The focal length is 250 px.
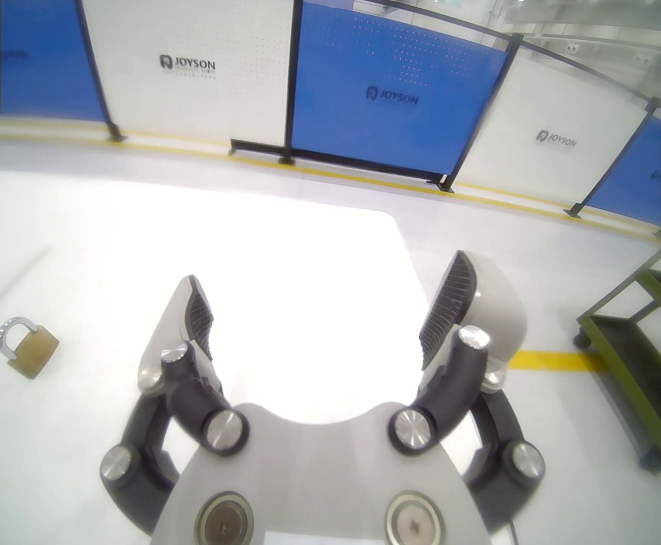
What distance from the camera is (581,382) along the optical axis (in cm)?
107.1

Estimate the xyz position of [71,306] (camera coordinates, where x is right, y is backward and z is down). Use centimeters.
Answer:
(-31.6, -28.4, 5.3)

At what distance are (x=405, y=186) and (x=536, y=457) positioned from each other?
7.408 ft

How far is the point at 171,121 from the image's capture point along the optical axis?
6.212 ft

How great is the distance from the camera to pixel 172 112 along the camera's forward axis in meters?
1.849

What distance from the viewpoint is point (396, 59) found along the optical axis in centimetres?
159.5

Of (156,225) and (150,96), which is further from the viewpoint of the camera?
(150,96)

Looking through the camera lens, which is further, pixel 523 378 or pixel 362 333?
pixel 523 378

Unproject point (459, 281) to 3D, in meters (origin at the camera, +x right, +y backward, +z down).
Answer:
(0.047, -0.089, 0.007)

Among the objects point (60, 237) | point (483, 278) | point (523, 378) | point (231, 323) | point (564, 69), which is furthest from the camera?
point (564, 69)

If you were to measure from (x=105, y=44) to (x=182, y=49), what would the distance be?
0.553m

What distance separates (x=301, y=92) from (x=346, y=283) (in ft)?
6.132

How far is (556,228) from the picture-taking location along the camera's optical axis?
205.2 centimetres

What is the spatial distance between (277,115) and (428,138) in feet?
3.927

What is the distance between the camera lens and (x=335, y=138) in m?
1.957

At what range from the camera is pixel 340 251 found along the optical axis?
1.420 feet

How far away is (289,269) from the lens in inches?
15.19
